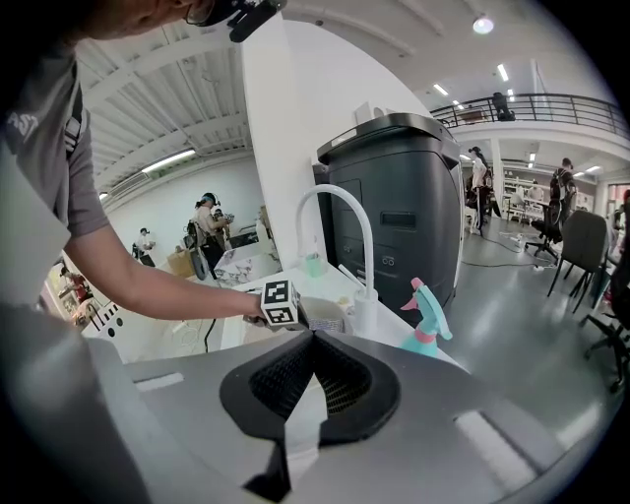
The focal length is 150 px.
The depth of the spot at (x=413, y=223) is 41.9 cm.
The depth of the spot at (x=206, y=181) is 293.7 cm.
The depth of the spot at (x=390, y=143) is 37.3 cm.
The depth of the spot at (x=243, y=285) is 65.4 cm.
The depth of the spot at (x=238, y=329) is 41.7 cm.
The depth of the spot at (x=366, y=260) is 27.5 cm.
